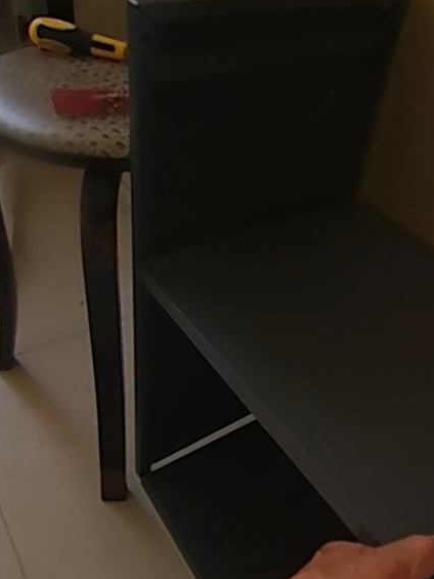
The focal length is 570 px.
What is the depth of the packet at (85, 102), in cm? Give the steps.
Edges: (51, 102), (128, 105)
Physical span parallel to the image plane ~ 7.2 cm
Apparent span = sqrt((128 - 51)**2 + (105 - 102)**2) = 77 px
Depth = focal length * physical span / apparent span = 570 * 7.2 / 77 = 53.3 cm
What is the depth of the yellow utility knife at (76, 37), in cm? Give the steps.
Edges: (27, 28), (126, 52)
Physical span parallel to the image plane ~ 11.4 cm
Apparent span = sqrt((126 - 27)**2 + (52 - 28)**2) = 102 px
Depth = focal length * physical span / apparent span = 570 * 11.4 / 102 = 63.7 cm
